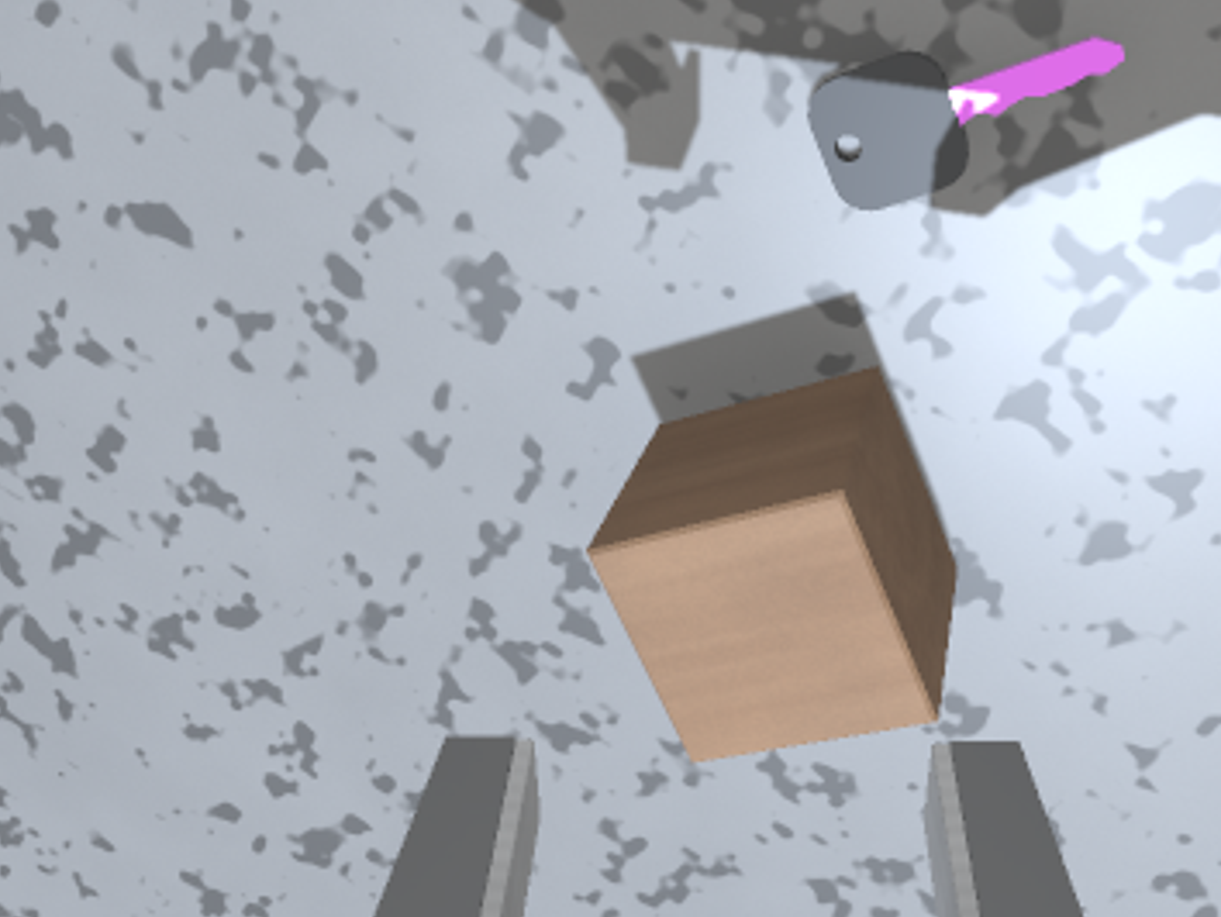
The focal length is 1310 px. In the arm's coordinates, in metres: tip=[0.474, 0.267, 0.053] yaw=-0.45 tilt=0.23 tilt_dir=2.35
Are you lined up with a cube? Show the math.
Cube: at (784, 570)
Where the gripper would land: (867, 348)
Gap right in the picture ≈ -0.006 m
Gap up in the picture ≈ -0.016 m
Picture right, in the arm's axes = (cos(yaw), sin(yaw)) = (cos(-0.45), sin(-0.45)) = (0.900, -0.435)
Picture up, in the arm's axes = (-sin(yaw), cos(yaw)) = (0.435, 0.900)
Move = gap right × picture right + gap up × picture up = -0.006 × (0.900, -0.435) + (-0.016) × (0.435, 0.900) = (-0.012, -0.012) m
Target = tip + move = (0.474, 0.267) + (-0.012, -0.012) = (0.462, 0.255) m
Distance to move = √((-0.012)² + (-0.012)²) = 0.017 m
Lined up (within 0.02 m)? 0.017 < 0.02, so yes
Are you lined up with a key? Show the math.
Key: at (926, 115)
Where the gripper would land: (867, 348)
Gap right in the picture ≈ 0.006 m
Gap up in the picture ≈ 0.040 m
Picture right, in the arm's axes = (cos(yaw), sin(yaw)) = (cos(-0.45), sin(-0.45)) = (0.900, -0.435)
Picture up, in the arm's axes = (-sin(yaw), cos(yaw)) = (0.435, 0.900)
Move = gap right × picture right + gap up × picture up = 0.006 × (0.900, -0.435) + 0.040 × (0.435, 0.900) = (0.023, 0.033) m
Target = tip + move = (0.474, 0.267) + (0.023, 0.033) = (0.497, 0.300) m
Distance to move = √(0.023² + 0.033²) = 0.040 m
Lined up (within 0.02 m)? 0.040 ≥ 0.02, so no
